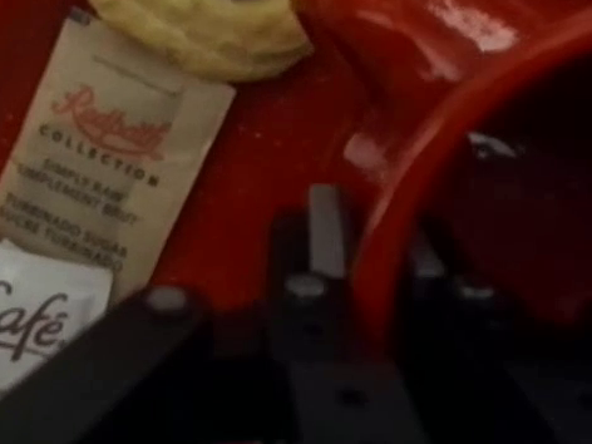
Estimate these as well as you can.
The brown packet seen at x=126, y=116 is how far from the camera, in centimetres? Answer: 21.2
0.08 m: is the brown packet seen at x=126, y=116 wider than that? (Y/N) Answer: N
